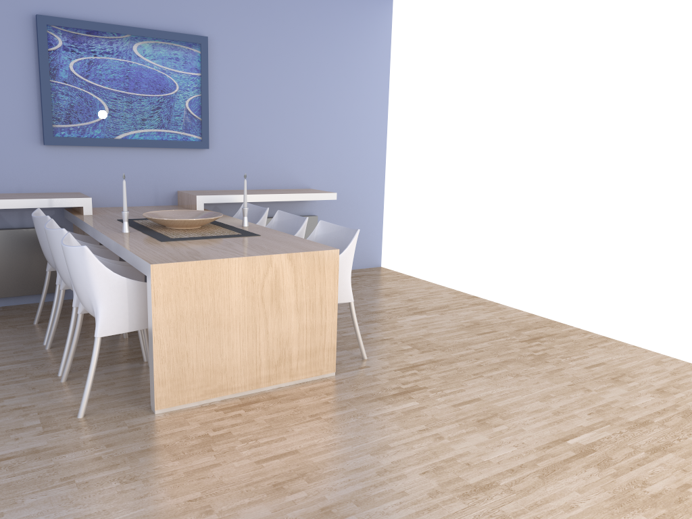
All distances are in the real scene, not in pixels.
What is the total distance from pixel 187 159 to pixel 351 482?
3.49 m

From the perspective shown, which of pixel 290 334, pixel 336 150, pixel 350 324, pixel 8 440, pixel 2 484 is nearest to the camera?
pixel 2 484

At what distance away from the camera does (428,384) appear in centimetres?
327

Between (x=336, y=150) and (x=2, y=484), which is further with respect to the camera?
(x=336, y=150)

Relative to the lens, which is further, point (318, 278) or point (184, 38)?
point (184, 38)

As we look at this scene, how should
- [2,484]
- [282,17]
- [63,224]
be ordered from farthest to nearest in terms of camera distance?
[282,17] → [63,224] → [2,484]

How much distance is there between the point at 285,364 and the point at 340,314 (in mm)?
1426

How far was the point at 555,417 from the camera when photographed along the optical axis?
2921 mm

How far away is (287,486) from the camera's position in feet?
7.42

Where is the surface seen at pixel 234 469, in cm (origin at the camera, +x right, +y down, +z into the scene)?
(-44, 83, 236)

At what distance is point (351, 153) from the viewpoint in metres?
5.93

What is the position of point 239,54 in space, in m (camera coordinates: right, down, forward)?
(-0.91, -1.76, 5.13)

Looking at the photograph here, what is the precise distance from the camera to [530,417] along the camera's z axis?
290cm

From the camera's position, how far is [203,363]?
114 inches

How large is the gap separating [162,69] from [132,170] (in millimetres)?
836

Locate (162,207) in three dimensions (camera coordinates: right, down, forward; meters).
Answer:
(-1.50, -0.43, 4.89)

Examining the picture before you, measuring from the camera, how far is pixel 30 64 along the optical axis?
4294 mm

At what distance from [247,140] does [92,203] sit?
1.41 metres

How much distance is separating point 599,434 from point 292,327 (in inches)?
61.4

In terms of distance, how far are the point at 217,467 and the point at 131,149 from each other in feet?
10.4

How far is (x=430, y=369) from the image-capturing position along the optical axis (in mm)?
3496

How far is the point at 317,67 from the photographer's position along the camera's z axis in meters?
5.56

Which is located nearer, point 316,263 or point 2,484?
point 2,484
